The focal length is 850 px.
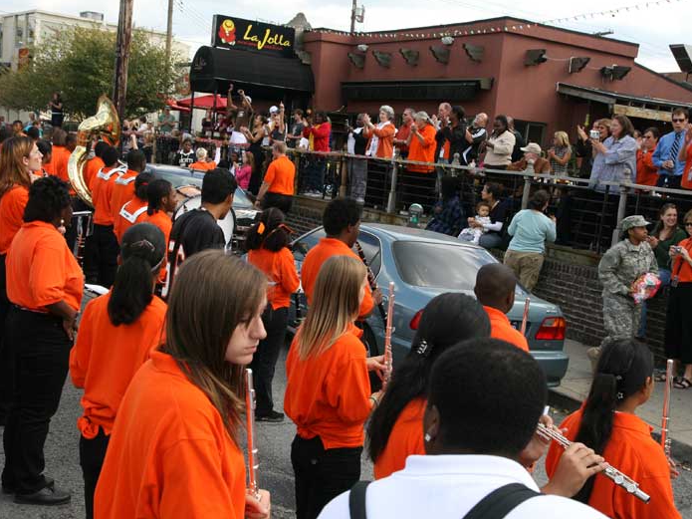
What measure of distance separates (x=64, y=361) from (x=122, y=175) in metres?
4.86

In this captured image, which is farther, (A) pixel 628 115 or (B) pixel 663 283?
(A) pixel 628 115

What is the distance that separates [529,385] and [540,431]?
3.30ft

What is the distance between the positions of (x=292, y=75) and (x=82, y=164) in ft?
46.6

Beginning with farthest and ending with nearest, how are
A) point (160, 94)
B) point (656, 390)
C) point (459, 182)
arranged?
point (160, 94), point (459, 182), point (656, 390)

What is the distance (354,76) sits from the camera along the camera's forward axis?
2575cm

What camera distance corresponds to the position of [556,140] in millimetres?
12338

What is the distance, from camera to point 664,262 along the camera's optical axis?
30.9ft

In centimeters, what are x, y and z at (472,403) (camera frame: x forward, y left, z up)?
(163, -24, -28)

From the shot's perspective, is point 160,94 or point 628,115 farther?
point 160,94

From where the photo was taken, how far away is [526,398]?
1.66m

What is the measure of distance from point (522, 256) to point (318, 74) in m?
16.5

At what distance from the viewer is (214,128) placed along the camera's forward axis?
986 inches

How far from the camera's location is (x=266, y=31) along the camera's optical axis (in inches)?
1019

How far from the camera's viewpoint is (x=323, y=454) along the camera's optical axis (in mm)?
3806

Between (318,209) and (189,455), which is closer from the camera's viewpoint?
(189,455)

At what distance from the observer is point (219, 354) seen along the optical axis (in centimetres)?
229

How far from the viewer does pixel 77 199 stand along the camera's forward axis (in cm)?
1233

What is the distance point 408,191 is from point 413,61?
9.43 meters

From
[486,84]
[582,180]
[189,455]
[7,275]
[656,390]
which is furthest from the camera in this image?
[486,84]

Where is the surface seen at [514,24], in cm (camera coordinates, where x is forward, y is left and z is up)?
(2037, -407, 568)

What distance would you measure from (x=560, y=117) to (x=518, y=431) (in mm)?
20915

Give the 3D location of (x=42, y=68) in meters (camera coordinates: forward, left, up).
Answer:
(42.16, 15.01, 9.45)
